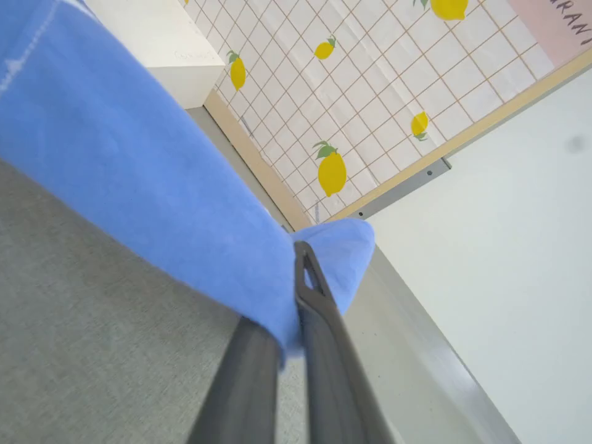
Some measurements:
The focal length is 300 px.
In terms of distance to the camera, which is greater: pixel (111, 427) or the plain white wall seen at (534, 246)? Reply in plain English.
That would be the plain white wall seen at (534, 246).
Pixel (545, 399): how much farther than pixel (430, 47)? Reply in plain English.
Pixel (545, 399) is farther by 0.324 meters.
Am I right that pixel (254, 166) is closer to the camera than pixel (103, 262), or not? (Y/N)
N
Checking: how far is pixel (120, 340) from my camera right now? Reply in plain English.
Looks like 0.164 meters.
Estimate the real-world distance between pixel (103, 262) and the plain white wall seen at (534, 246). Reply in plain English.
~0.842 meters
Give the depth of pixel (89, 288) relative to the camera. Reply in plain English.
0.165 meters or so.
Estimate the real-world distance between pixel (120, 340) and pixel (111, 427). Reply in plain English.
The distance is about 0.042 meters.
